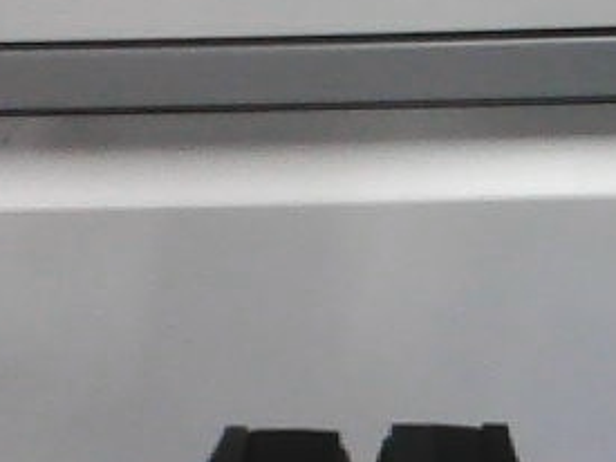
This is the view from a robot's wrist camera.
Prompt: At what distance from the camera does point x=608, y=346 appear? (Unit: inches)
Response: Somewhere near 12 in.

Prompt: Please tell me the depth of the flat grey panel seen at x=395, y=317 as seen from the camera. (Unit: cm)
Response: About 31 cm.

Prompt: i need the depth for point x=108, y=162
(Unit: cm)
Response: Approximately 30 cm.

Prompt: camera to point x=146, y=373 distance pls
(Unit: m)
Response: 0.33 m from the camera.

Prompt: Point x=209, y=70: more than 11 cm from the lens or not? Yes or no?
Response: yes

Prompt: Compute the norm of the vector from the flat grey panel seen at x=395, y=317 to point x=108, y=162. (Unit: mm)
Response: That's roughly 90 mm.

